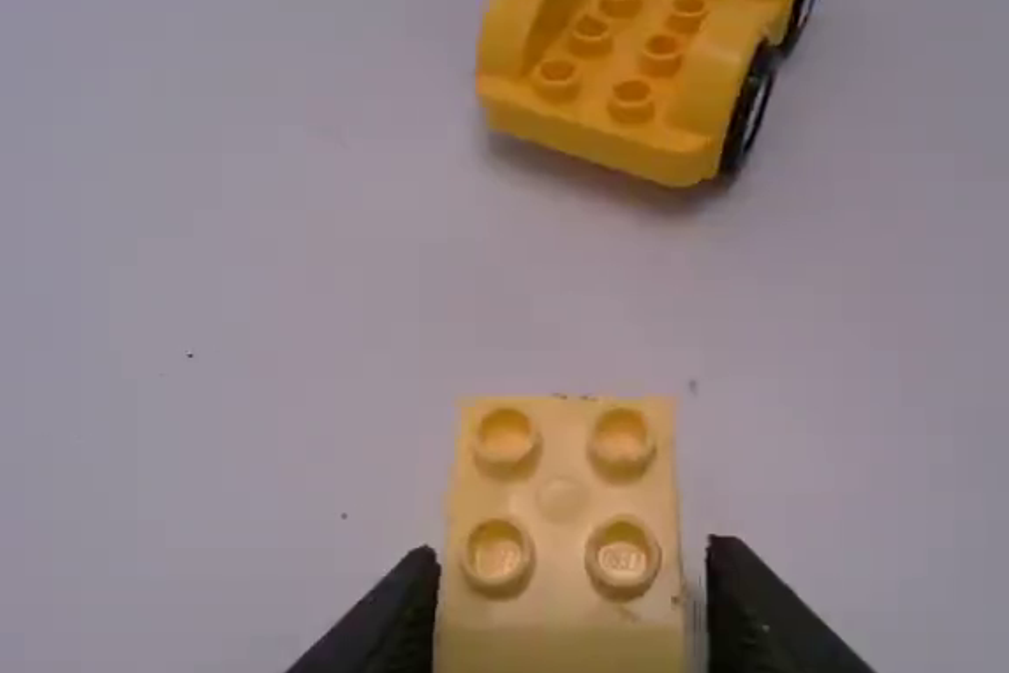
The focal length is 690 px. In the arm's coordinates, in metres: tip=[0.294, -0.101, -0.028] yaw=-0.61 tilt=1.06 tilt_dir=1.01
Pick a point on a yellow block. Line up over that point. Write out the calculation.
Yellow block: at (562, 587)
Going straight down, the gripper lands at: (578, 578)
Offset right in the image ≈ -0.001 m
Offset up in the image ≈ -0.004 m
Image right, in the arm's axes = (cos(yaw), sin(yaw)) = (cos(-0.61), sin(-0.61)) = (0.820, -0.573)
Image up, in the arm's axes = (-sin(yaw), cos(yaw)) = (0.573, 0.820)
Move = offset right · image right + offset up · image up = -0.001 · (0.820, -0.573) + (-0.004) · (0.573, 0.820) = (-0.003, -0.003) m
Goal = tip + move = (0.294, -0.101) + (-0.003, -0.003) = (0.291, -0.104) m
Distance to move = √((-0.003)² + (-0.003)²) = 0.004 m
Lined up before moving (within 0.02 m)? 0.004 < 0.02, so yes
